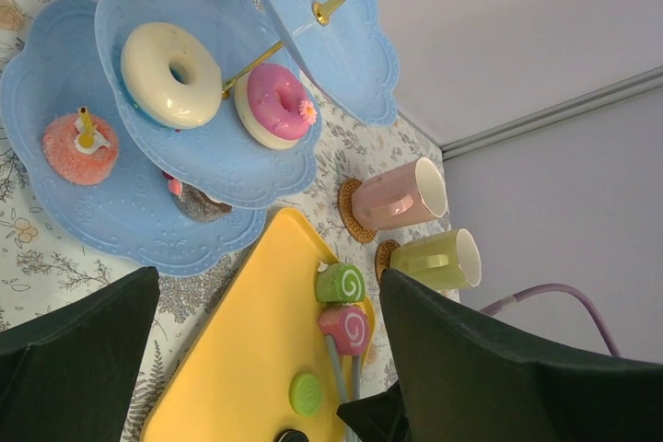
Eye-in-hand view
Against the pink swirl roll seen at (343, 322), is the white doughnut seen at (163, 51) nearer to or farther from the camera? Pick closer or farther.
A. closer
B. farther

A

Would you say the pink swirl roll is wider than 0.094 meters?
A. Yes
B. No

B

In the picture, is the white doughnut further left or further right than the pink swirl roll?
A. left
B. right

A

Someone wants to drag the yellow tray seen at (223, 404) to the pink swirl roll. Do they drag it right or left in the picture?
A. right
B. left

A

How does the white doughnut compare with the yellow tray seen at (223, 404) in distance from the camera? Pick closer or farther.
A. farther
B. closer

B

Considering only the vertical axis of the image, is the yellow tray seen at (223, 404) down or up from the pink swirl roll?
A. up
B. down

B

